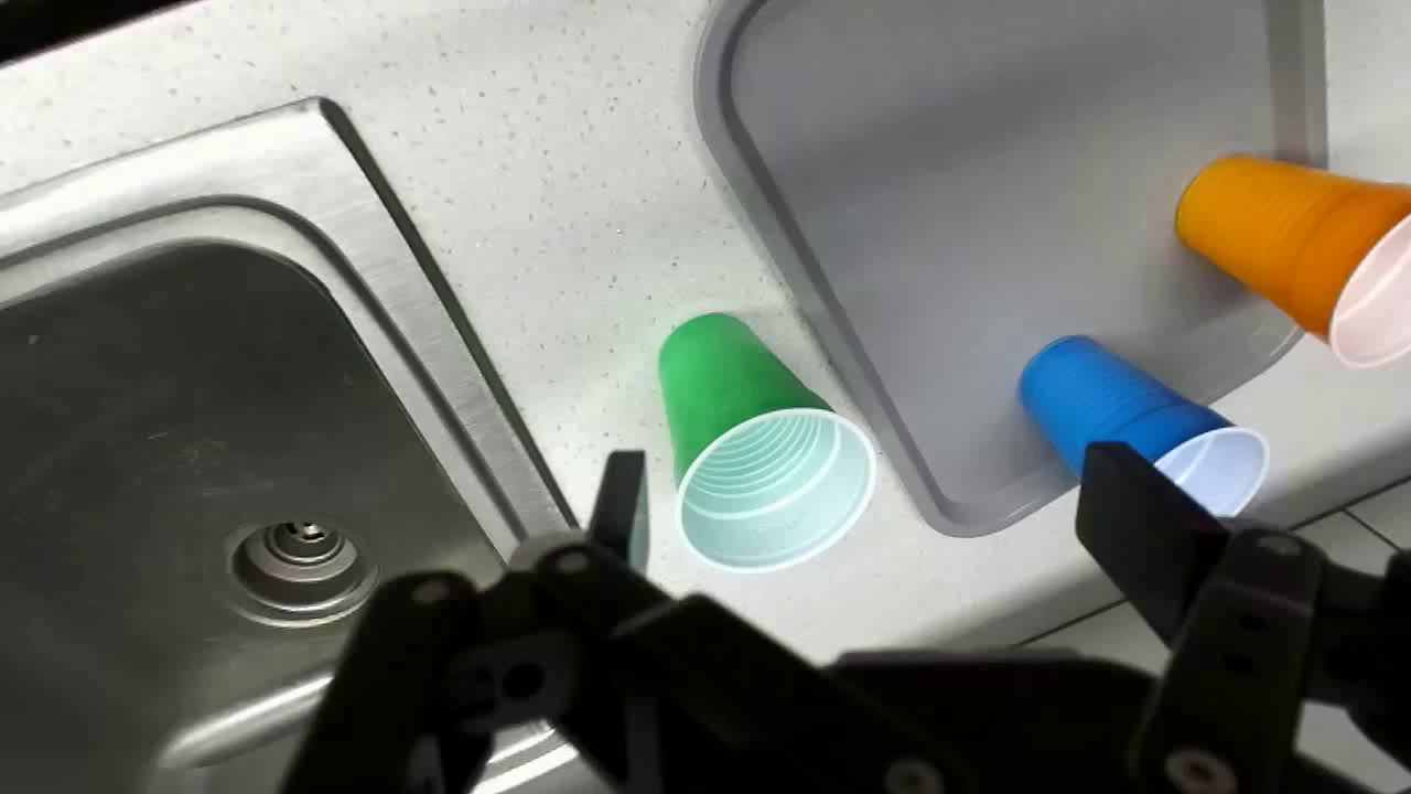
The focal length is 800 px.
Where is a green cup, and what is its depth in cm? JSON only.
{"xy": [776, 459], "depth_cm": 41.5}
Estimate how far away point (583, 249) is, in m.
0.391
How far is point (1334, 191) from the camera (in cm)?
39.9
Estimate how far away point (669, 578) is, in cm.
52.9
